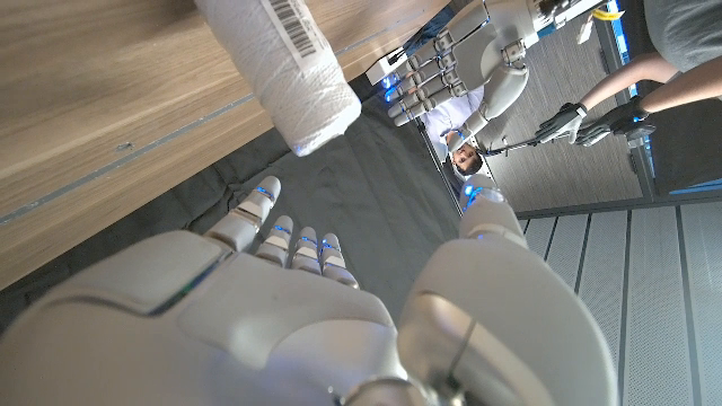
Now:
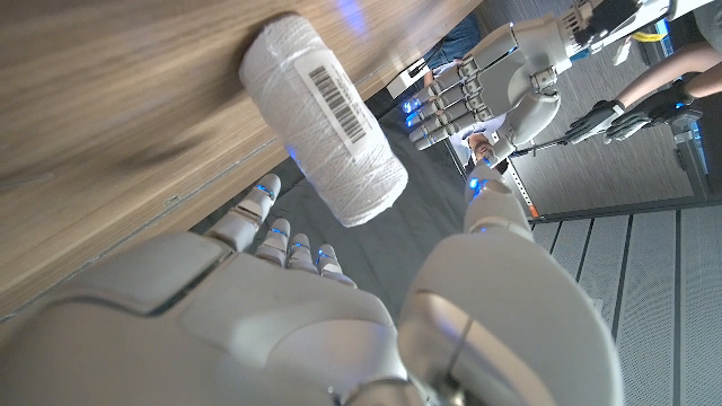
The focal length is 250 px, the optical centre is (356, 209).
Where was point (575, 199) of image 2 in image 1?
[542, 198]
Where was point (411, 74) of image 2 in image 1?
[390, 62]
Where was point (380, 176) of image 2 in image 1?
[330, 96]
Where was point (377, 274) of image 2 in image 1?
[352, 260]
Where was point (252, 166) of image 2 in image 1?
[219, 131]
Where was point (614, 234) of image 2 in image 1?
[574, 232]
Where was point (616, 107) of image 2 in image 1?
[579, 110]
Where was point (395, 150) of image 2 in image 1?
[373, 138]
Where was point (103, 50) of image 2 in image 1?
out of view
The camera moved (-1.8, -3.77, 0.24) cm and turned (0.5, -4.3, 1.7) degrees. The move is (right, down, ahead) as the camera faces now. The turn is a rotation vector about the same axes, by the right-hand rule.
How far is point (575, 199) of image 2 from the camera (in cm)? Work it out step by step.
Match in image 1: (542, 198)
Lens distortion: small
With the camera's turn undone = (542, 198) rotated by (-0.5, 4.3, -1.7) degrees = (572, 193)
Parallax in y = 193 - 199 = -6 px, too small to triangulate
Depth ≈ 178.7 cm
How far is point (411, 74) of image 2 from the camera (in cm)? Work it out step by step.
Match in image 1: (390, 62)
Lens distortion: small, but non-square pixels can throw off triangulation
Depth ≈ 76.2 cm
